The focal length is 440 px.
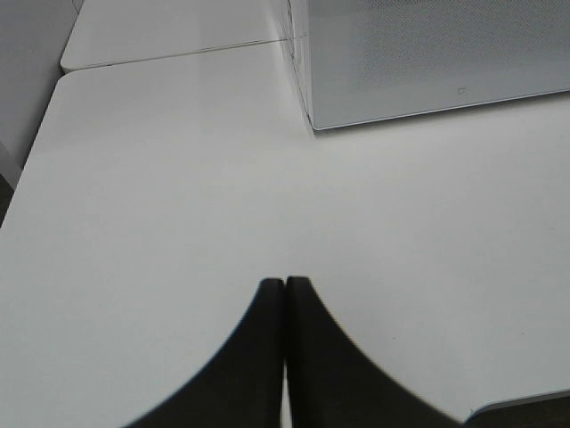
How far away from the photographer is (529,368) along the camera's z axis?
33.8 cm

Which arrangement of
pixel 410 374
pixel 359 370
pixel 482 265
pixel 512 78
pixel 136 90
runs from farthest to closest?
pixel 136 90, pixel 512 78, pixel 482 265, pixel 410 374, pixel 359 370

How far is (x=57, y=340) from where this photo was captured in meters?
0.396

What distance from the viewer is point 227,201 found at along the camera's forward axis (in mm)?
487

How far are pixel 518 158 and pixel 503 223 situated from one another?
0.319ft

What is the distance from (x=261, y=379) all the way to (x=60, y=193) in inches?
20.68

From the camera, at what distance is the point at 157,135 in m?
0.582

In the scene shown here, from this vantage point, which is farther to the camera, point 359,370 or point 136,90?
point 136,90

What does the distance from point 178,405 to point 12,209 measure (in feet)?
1.775

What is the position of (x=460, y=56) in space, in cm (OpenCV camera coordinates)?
(19.1, -14.8, 47.6)

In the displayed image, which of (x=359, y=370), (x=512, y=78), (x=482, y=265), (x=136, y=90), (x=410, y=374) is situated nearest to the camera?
(x=359, y=370)

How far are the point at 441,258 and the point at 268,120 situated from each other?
28.2cm

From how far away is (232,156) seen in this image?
0.537m

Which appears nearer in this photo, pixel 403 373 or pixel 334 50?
pixel 403 373

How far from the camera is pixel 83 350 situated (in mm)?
386

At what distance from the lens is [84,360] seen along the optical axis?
380 millimetres

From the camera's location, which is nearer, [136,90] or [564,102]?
[564,102]

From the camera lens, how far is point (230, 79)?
65.5 centimetres

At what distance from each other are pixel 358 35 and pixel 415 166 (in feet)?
0.509

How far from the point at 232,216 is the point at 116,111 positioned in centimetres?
27.7

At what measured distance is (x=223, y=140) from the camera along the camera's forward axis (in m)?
0.560

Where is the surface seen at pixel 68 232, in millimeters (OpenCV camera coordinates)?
(-234, 41, 483)

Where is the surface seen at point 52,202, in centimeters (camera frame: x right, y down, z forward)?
(-26.9, 1.0, 51.6)
